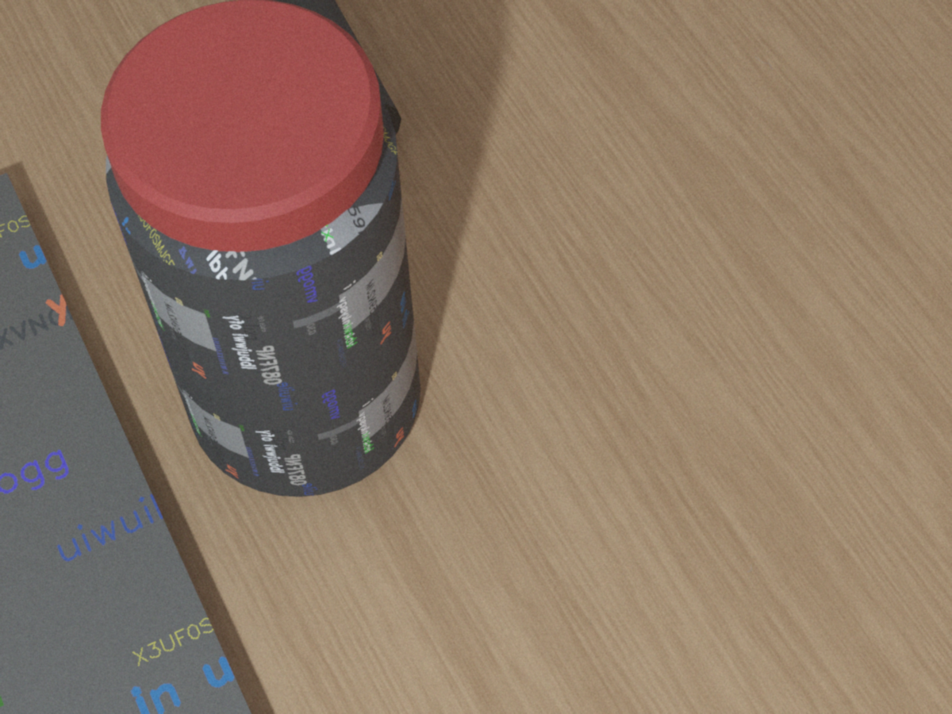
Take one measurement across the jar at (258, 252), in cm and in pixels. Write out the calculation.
Physical span ≈ 6.3 cm
Endpoints: (144, 292), (401, 202)
Span in pixels = √((401 - 144)² + (292 - 202)²) = 272 px
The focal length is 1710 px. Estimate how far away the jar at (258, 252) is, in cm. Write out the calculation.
Depth = focal length × physical span / span in pixels = 1710 × 6.3 / 272 = 39.6 cm
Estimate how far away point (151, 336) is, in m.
0.497
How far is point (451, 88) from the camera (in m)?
0.540
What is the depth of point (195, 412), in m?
0.444
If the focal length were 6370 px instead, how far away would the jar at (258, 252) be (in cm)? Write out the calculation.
Depth = focal length × physical span / span in pixels = 6370 × 6.3 / 272 = 147.5 cm
